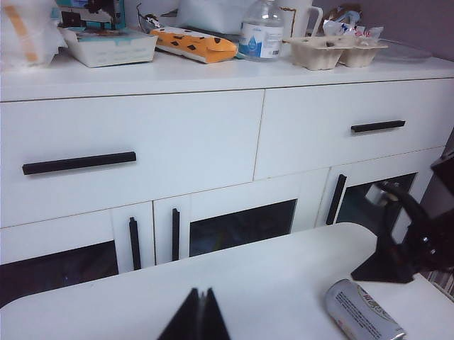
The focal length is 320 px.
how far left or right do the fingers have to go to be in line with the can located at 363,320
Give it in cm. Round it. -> right by 19
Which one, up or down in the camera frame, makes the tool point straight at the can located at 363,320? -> down
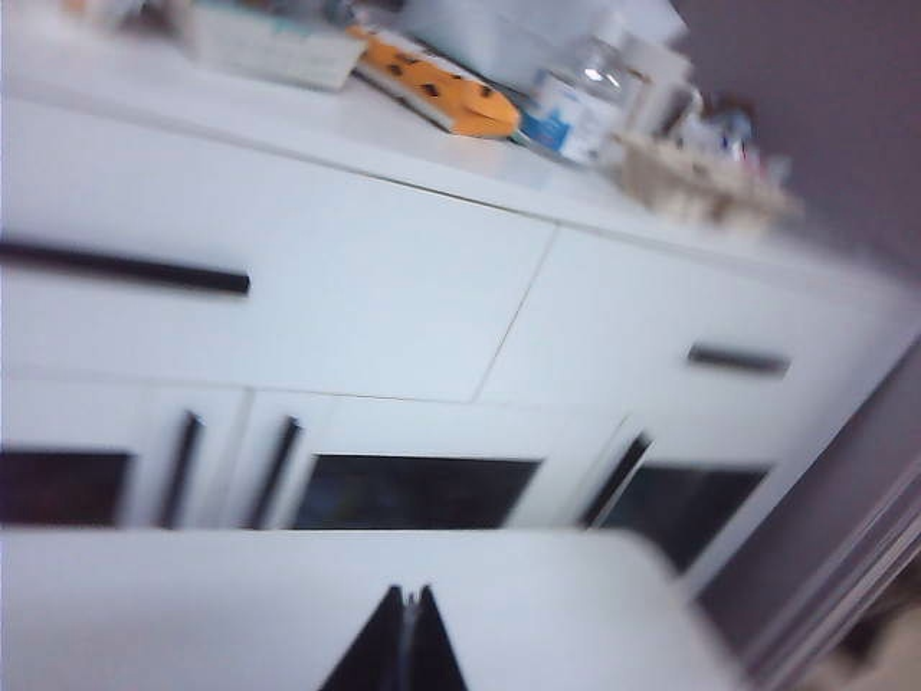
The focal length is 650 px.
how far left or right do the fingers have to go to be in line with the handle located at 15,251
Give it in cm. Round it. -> left by 26
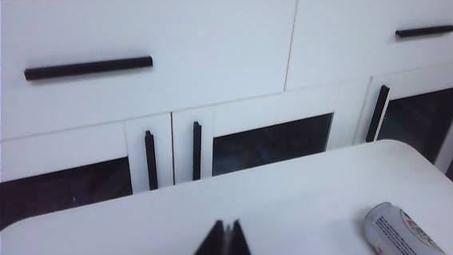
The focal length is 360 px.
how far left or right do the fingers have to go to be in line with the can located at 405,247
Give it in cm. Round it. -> right by 19
